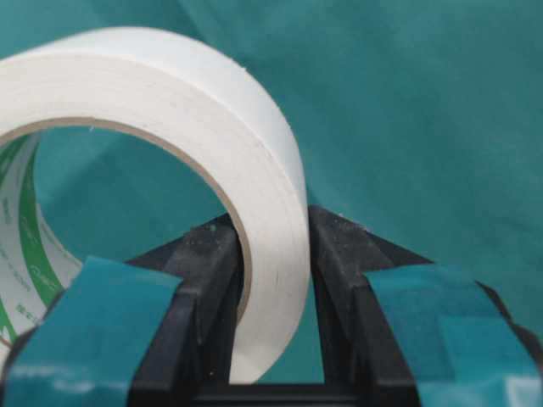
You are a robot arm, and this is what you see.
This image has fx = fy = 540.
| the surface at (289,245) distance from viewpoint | 13 centimeters |
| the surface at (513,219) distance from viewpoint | 32 centimeters |
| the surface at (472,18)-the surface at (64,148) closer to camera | the surface at (472,18) |
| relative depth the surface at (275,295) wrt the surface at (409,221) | -19 centimeters |
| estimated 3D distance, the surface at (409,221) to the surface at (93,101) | 25 centimeters |
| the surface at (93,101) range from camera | 11 centimeters |
